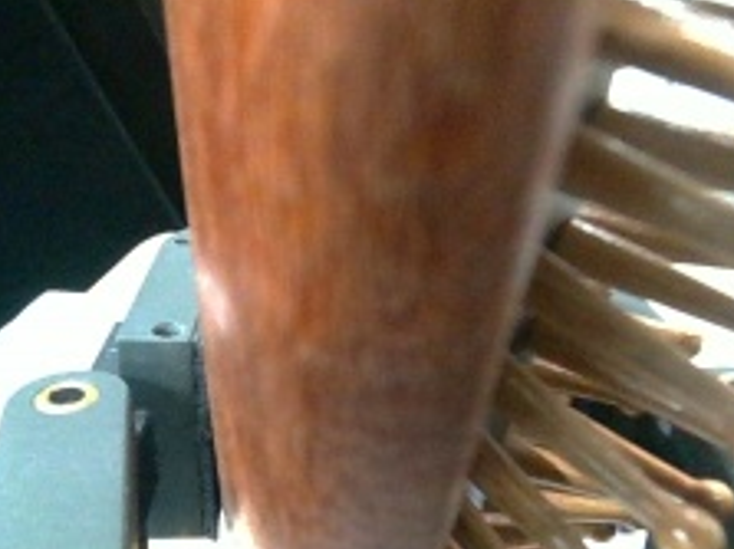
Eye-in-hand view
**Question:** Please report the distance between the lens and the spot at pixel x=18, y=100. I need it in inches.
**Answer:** 42.4in

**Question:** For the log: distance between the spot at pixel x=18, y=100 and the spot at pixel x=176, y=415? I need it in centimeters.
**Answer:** 115.6cm

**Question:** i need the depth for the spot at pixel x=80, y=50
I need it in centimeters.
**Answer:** 112.9cm

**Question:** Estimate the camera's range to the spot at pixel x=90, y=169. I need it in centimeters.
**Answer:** 117.5cm

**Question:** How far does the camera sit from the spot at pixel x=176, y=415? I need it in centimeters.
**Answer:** 8.6cm

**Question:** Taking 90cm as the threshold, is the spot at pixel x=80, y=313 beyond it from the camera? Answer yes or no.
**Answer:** no

